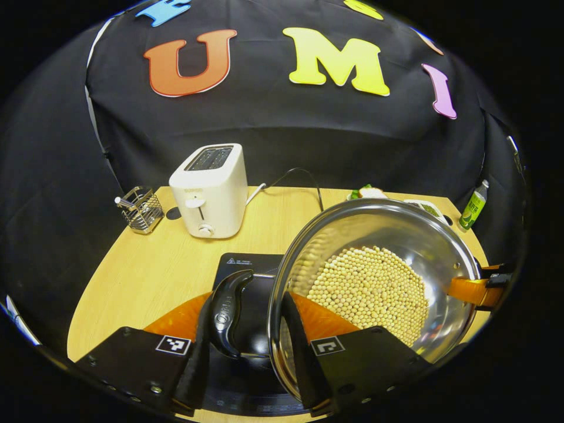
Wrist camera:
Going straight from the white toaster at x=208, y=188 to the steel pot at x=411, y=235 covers 0.32 meters.
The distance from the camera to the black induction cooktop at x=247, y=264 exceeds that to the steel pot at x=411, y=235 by 0.05 meters.
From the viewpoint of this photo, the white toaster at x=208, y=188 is 0.28 meters away.
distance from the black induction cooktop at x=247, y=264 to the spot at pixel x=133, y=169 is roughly 0.59 meters
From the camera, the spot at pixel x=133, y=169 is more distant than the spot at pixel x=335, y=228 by 0.31 meters.
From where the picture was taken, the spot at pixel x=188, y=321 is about 0.08 meters away.
